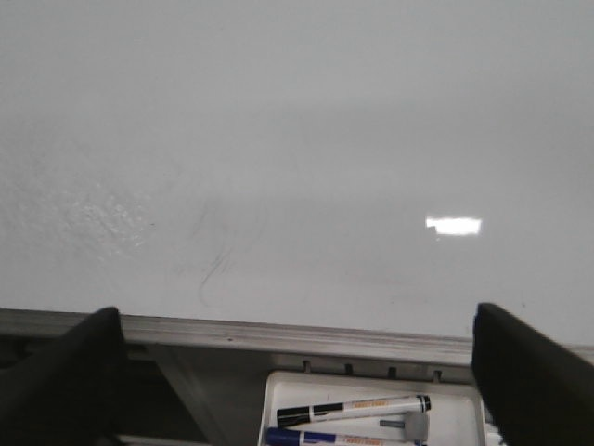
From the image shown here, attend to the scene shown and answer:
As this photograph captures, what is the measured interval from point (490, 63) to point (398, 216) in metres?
0.109

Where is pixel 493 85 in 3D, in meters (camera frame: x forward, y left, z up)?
(0.283, -0.119, 0.079)

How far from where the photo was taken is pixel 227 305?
32.4cm

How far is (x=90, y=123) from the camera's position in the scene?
33.0 centimetres

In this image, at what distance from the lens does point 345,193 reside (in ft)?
0.995

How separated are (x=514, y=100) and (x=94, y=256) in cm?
30.7

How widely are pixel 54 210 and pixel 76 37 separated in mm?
126

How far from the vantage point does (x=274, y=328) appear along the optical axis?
318 millimetres

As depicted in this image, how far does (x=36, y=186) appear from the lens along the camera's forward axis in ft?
1.119

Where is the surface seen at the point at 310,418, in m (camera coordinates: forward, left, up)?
(0.425, -0.009, -0.191)

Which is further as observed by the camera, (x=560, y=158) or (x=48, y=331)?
(x=48, y=331)

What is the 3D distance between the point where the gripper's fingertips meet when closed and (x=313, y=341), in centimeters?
20.3

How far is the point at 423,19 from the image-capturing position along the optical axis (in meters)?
0.287

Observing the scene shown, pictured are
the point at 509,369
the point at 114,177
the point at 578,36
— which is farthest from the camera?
the point at 114,177

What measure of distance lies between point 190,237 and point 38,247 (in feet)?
0.397

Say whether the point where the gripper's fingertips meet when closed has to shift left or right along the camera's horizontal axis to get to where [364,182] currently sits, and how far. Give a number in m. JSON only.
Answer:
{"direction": "right", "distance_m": 0.041}

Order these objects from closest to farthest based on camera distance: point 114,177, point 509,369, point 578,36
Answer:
point 509,369 → point 578,36 → point 114,177

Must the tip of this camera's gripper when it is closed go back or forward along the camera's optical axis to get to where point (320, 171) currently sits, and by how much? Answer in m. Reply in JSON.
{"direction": "forward", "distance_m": 0.188}

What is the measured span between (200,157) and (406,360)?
0.196m

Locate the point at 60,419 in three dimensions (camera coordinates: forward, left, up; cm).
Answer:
(8.7, 4.5, -3.9)

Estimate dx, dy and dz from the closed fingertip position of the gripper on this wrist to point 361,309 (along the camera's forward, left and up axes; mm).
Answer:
(191, -40, -34)

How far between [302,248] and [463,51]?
0.162 meters

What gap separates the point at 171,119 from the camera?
320mm

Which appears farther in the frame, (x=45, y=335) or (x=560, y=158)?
(x=45, y=335)

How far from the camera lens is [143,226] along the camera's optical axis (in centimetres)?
33.0

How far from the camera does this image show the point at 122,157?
1.076 ft
